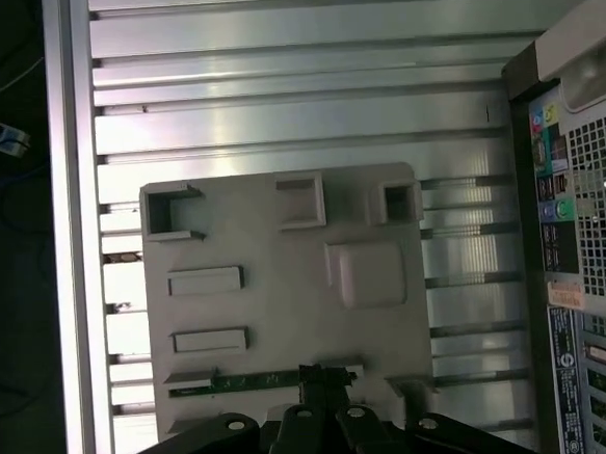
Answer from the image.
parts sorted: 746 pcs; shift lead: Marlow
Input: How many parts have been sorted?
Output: 746 pcs
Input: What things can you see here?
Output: Grey fixture plate, slatted metal surface, green circuit board strip, computer case, gripper
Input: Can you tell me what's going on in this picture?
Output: A dark gripper at the bottom edge hovers over a grey fixture plate with raised holders on a slatted metal surface, with a computer case at the right.
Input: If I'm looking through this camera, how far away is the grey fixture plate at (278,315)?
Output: Roughly 31.9 centimeters.
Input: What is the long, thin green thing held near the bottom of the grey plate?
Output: A circuit board strip, perhaps a memory module
